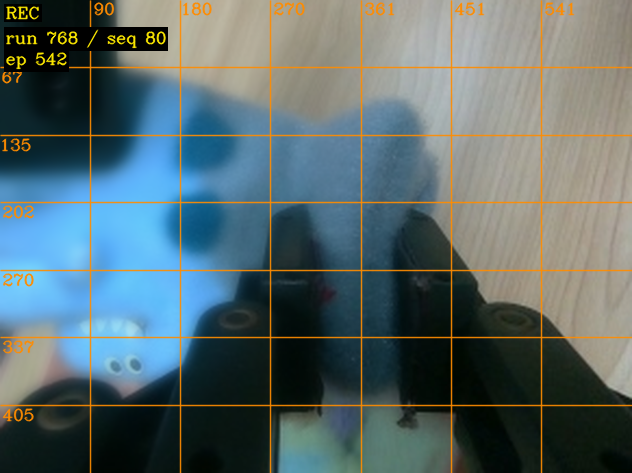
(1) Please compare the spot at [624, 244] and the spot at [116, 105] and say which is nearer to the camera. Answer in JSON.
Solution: {"result": "spot at [116, 105]"}
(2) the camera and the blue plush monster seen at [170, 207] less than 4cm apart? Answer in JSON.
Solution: {"result": false}
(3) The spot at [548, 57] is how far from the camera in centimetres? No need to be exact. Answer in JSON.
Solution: {"result_cm": 24}
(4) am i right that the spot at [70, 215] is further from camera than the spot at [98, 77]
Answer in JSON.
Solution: {"result": true}
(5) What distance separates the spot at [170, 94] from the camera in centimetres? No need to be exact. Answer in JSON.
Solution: {"result_cm": 10}
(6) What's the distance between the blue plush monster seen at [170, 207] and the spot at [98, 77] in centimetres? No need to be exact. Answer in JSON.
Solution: {"result_cm": 3}
